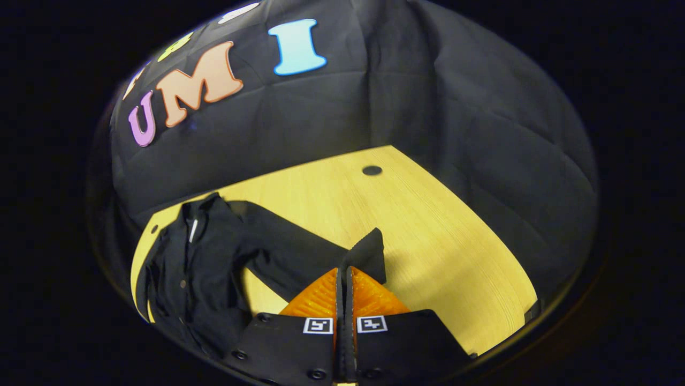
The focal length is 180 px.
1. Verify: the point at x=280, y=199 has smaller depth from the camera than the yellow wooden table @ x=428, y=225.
no
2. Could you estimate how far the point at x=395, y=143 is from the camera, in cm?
60.1 cm
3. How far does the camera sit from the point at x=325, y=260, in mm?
270 mm
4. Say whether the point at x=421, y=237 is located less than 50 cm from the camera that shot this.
yes
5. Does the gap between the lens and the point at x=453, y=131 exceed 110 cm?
no
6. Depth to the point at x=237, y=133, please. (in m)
0.473 m
